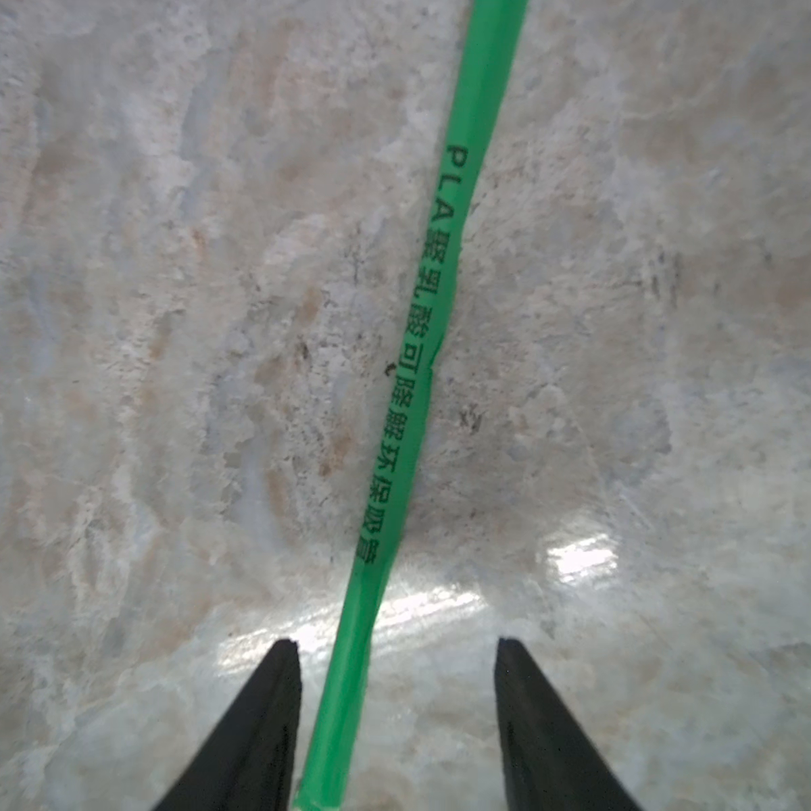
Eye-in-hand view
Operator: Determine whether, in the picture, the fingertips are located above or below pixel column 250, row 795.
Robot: above
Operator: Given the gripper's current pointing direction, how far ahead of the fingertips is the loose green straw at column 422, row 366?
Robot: 0.037 meters
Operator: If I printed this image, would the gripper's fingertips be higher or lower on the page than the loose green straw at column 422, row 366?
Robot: lower
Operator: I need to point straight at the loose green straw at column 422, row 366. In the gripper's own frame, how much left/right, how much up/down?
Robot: 0.003 meters right, then 0.048 meters up
